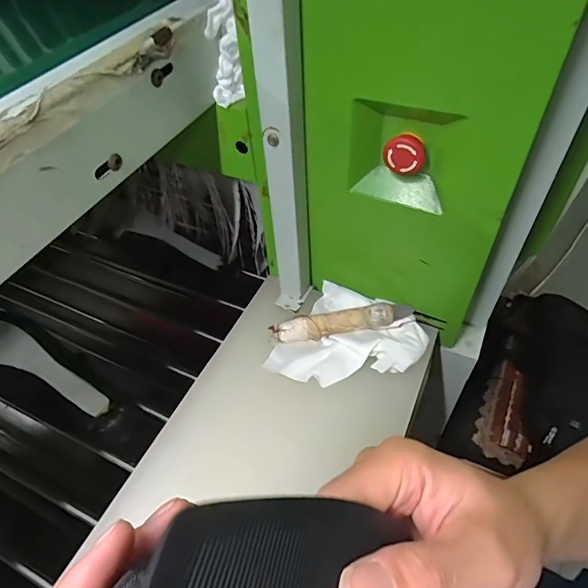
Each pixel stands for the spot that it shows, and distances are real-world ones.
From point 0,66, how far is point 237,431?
0.587 metres

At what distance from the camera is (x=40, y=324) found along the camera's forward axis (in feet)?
1.839

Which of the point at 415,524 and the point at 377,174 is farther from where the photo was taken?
the point at 377,174

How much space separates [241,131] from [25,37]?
31.9cm

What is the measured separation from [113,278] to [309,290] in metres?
0.288

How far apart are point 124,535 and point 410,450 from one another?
5.22 inches

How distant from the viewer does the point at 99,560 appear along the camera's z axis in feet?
0.492

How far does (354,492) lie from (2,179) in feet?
0.906

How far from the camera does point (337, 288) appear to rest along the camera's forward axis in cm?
56.1

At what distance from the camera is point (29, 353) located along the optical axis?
54.1cm

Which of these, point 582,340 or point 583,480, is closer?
point 583,480

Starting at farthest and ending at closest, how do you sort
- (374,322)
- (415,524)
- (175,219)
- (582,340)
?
(582,340)
(175,219)
(374,322)
(415,524)

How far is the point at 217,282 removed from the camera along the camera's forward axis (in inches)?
26.47

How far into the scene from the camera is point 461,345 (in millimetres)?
567

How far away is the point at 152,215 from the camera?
66.6 cm

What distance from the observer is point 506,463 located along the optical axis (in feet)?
2.221

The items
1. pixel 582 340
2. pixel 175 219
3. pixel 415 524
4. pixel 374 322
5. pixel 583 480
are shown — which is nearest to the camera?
pixel 415 524

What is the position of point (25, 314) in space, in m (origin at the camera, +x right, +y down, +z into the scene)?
(-0.336, 0.026, 0.557)

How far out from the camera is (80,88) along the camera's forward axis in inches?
12.09

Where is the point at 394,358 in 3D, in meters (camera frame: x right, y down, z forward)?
(0.113, 0.072, 0.498)

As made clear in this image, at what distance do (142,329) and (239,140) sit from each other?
0.293 metres

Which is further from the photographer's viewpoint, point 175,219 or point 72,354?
point 175,219

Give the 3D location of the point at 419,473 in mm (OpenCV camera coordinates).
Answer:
(59, 84, 208)
